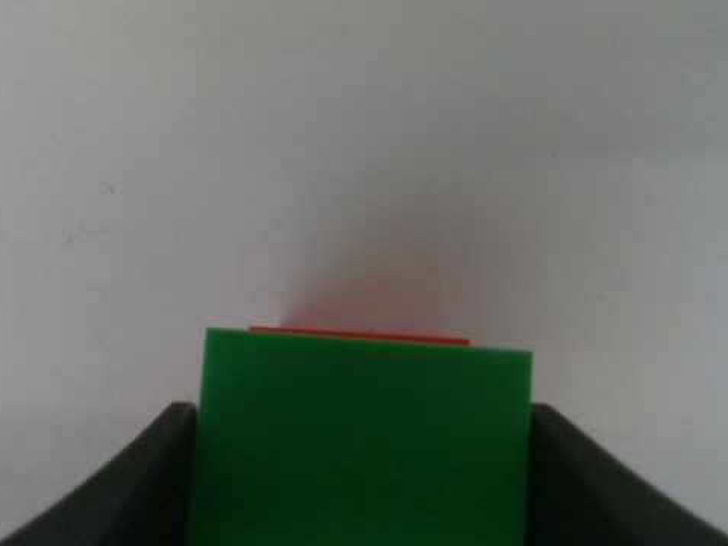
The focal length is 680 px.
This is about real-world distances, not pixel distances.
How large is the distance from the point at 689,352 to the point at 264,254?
120mm

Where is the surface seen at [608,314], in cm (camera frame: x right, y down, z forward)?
(6.7, 1.2, 19.6)

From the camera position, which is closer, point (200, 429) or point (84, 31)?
point (200, 429)

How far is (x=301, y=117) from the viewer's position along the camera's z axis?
200mm

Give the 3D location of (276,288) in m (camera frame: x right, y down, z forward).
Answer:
(-0.025, 0.005, 0.194)

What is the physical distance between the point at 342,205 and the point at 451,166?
0.033m

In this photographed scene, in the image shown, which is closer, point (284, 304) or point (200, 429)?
point (200, 429)

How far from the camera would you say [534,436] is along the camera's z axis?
0.361 feet

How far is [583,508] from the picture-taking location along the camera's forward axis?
0.093 m

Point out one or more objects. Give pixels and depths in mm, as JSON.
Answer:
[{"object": "green cube", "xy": [361, 440], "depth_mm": 104}]

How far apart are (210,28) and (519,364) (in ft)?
0.482

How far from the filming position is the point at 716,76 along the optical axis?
20.6cm

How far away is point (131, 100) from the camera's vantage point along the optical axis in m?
0.199

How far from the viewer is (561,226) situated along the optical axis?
7.82 inches

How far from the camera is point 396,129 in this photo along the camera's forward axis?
20.1 cm

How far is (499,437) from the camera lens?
10.7 centimetres

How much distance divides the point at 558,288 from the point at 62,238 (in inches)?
5.59
